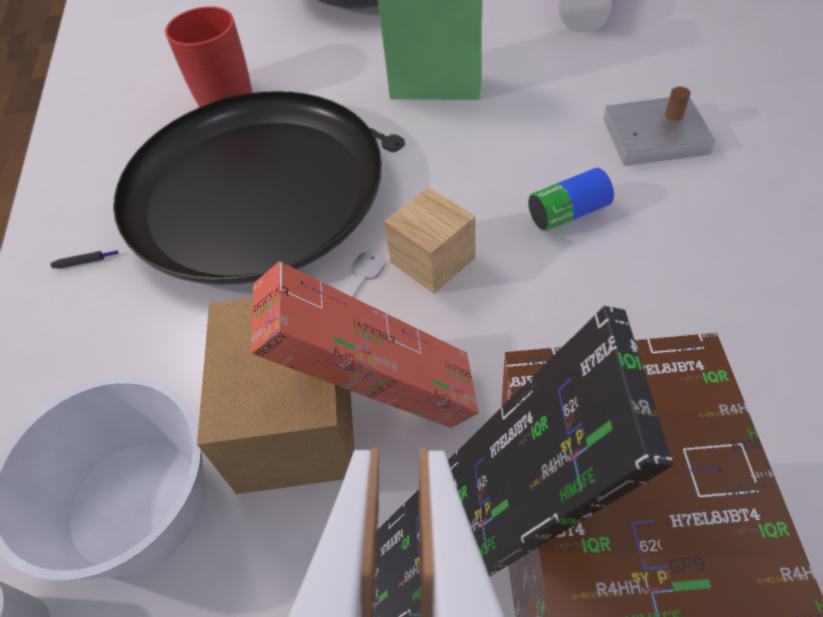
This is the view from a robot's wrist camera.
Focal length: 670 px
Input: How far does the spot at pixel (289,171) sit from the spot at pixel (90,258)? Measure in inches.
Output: approximately 7.3 inches
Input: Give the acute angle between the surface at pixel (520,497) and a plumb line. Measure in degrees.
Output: approximately 26°
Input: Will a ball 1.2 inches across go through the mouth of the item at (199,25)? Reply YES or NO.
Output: YES
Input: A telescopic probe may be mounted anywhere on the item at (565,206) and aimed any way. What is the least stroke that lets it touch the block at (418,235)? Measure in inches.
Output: approximately 2.4 inches
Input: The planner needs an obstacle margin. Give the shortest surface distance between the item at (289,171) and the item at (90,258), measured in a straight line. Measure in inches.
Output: approximately 0.6 inches
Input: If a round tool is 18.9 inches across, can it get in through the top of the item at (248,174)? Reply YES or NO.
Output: NO
